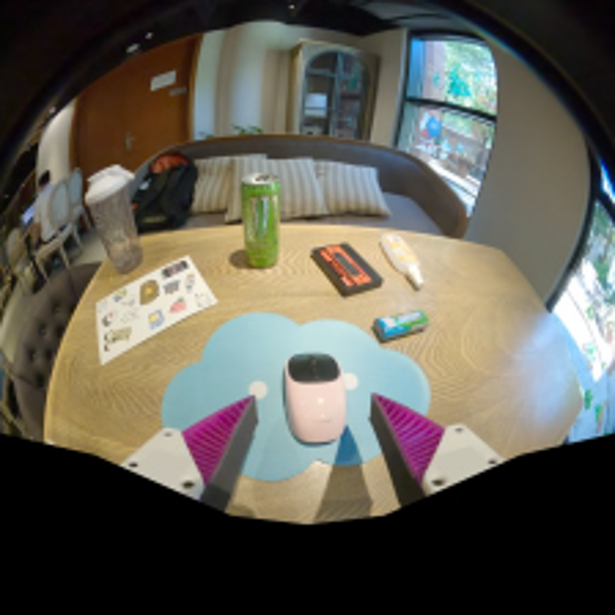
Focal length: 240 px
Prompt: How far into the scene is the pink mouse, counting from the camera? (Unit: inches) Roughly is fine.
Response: 9

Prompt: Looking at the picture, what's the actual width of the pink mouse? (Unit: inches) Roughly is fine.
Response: 2

